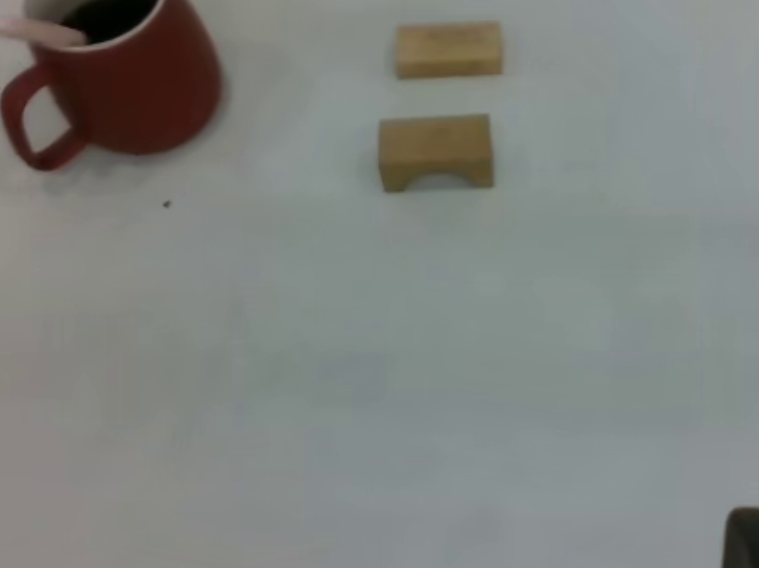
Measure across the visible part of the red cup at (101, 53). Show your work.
True size ~ 9.7 cm
Endpoints: (34, 64), (209, 36)
Size in pixels = sqrt((209 - 34)**2 + (64 - 36)**2) = 177 px
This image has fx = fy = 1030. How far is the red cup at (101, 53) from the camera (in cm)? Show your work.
Depth = focal length * true size / size in pixels = 1030 * 9.7 / 177 = 56.4 cm
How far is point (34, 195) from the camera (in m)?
0.594
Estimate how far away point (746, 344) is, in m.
0.522
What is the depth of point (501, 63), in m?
0.620
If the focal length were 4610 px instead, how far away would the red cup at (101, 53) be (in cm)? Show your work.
Depth = focal length * true size / size in pixels = 4610 * 9.7 / 177 = 252.6 cm
